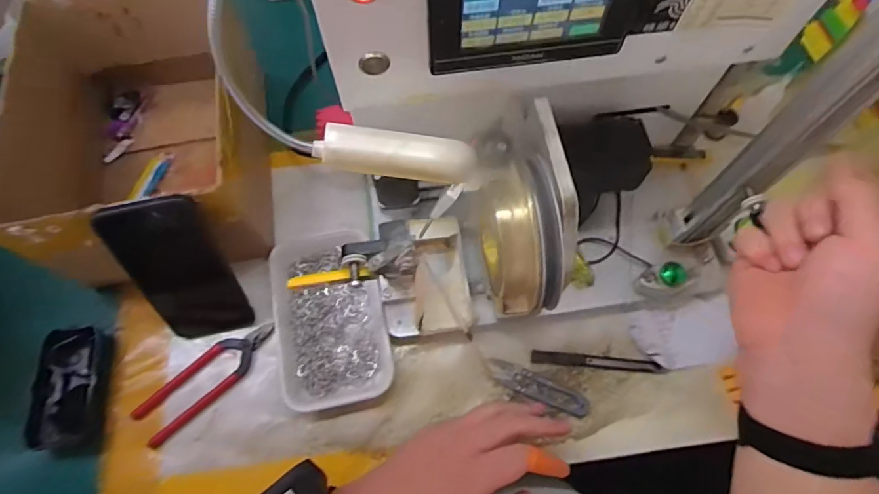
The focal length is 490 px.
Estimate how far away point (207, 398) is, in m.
0.471
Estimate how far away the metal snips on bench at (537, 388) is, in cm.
46.7
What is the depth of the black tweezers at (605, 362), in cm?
48.0
